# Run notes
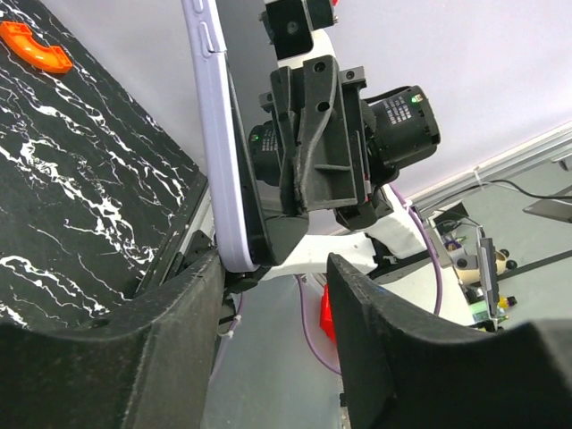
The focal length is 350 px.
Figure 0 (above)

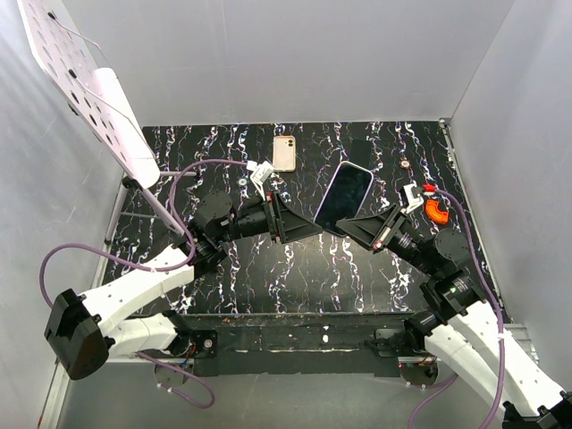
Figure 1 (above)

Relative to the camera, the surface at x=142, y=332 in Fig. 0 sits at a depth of 6.5 cm.
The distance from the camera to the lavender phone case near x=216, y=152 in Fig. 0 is 13.4 cm.
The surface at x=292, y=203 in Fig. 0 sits 17.4 cm from the camera.
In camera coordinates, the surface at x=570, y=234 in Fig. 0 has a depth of 252.5 cm.
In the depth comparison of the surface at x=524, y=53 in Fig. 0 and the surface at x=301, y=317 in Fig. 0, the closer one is the surface at x=524, y=53 in Fig. 0.
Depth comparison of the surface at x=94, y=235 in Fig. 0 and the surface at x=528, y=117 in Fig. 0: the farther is the surface at x=528, y=117 in Fig. 0.
